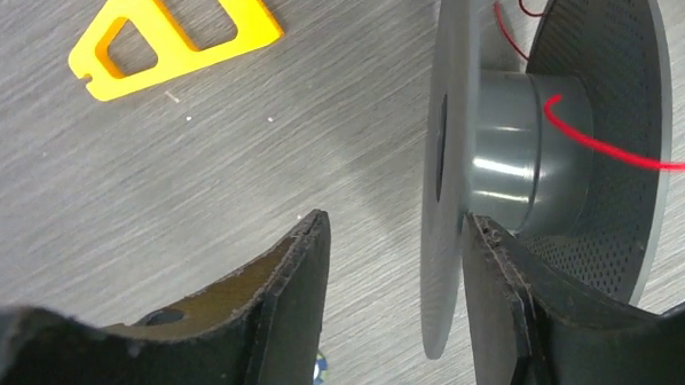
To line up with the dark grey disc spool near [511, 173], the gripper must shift right.
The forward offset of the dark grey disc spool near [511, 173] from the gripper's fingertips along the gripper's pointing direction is 45 mm.
